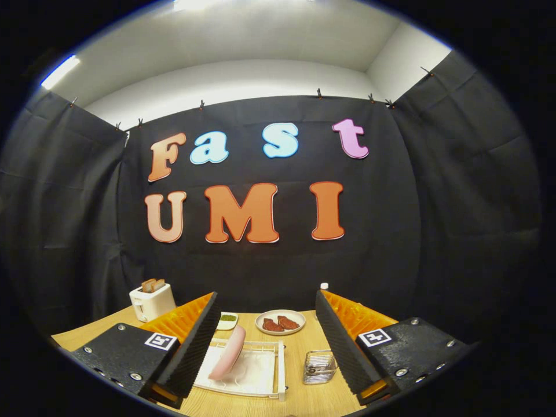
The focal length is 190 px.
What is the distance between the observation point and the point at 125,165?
87.4 centimetres

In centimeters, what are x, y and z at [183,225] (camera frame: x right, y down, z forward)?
(-44.7, 8.7, 82.3)

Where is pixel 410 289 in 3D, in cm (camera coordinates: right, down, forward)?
(73.3, 48.5, 74.7)

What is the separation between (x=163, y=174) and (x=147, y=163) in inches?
6.58

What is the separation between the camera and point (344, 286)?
0.77m

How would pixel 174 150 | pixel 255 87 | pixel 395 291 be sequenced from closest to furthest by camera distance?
pixel 395 291, pixel 174 150, pixel 255 87

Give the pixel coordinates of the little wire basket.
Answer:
(318, 368)

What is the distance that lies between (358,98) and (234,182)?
109.1 centimetres

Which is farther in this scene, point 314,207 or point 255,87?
point 255,87

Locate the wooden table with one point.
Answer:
[295,399]

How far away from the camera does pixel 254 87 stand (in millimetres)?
1031

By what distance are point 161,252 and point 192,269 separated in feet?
0.65

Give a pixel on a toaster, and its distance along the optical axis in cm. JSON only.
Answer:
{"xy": [152, 301], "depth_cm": 47.4}

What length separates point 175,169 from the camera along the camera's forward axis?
0.88 m

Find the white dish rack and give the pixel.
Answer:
(252, 373)

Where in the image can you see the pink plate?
[229,352]

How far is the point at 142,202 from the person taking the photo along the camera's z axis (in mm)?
847

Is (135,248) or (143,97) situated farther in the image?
(143,97)

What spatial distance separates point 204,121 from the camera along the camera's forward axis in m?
0.93

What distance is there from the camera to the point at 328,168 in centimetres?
86.3

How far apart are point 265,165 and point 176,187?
46.6 cm

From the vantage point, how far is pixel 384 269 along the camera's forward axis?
2.556ft
